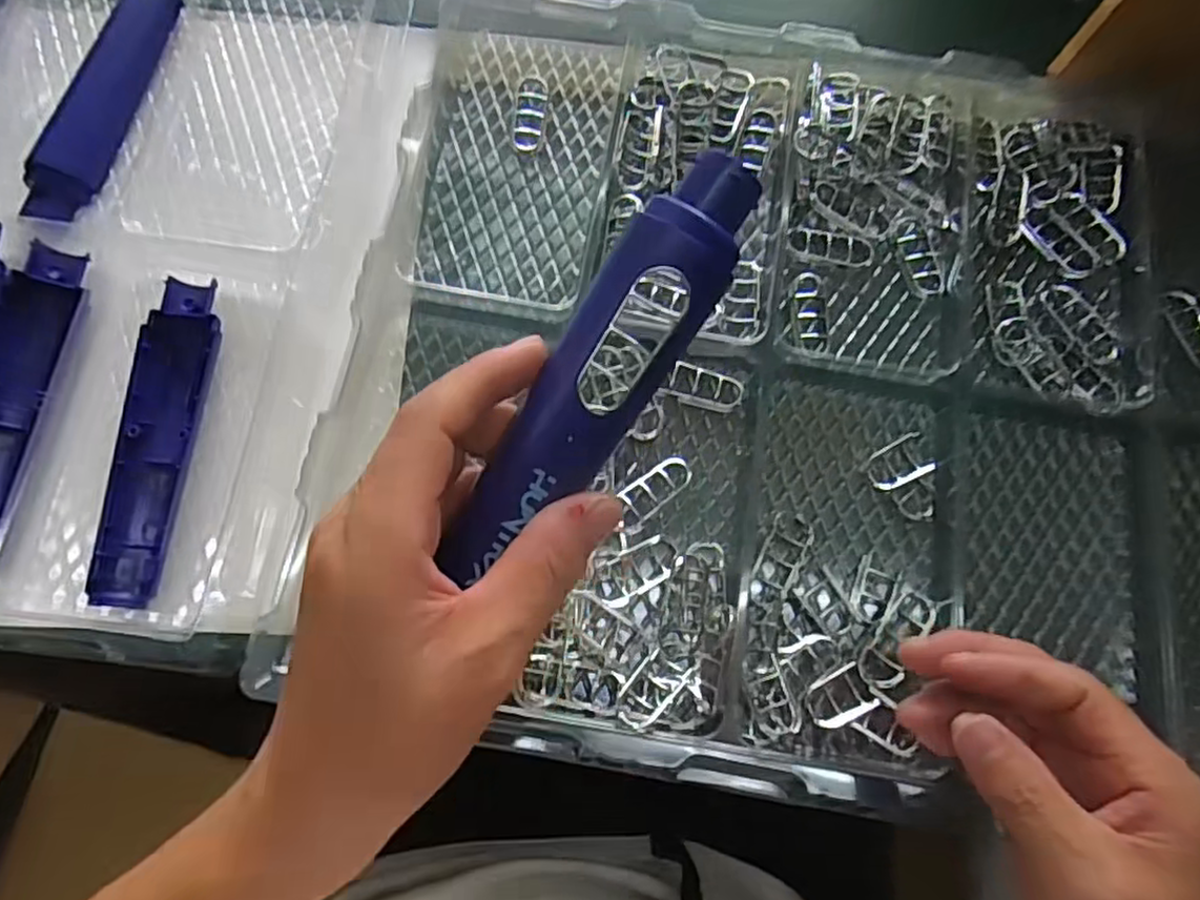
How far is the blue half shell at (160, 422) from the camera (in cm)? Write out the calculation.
Opposite edges: (192, 285), (112, 606)
True size ≈ 16.9 cm
Size in the image = √((192 - 112)² + (606 - 285)²) = 331 px
Focal length ≈ 720 px
Distance from the camera = focal length · true size / size in the image = 720 · 16.9 / 331 = 36.8 cm
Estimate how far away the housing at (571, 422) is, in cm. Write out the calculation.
Opposite edges: (740, 160), (462, 588)
True size ≈ 16.6 cm
Size in the image = √((740 - 462)² + (588 - 160)²) = 510 px
Distance from the camera = focal length · true size / size in the image = 720 · 16.6 / 510 = 23.4 cm
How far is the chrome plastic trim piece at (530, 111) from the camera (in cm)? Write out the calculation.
Opposite edges: (534, 77), (525, 155)
True size ≈ 4.9 cm
Size in the image = √((534 - 525)² + (155 - 77)²) = 79 px
Distance from the camera = focal length · true size / size in the image = 720 · 4.9 / 79 = 44.7 cm
